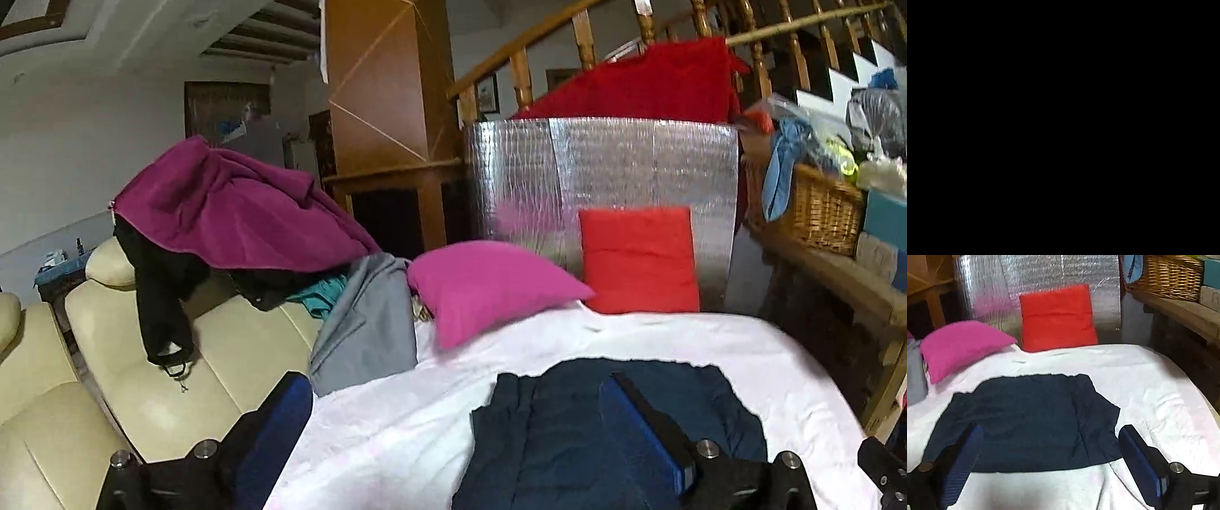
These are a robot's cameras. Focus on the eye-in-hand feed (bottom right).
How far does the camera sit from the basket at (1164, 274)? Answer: About 25.7 inches
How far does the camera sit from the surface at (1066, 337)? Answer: About 39.7 inches
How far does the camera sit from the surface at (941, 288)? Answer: About 36.4 inches
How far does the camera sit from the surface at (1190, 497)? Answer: About 2.2 inches
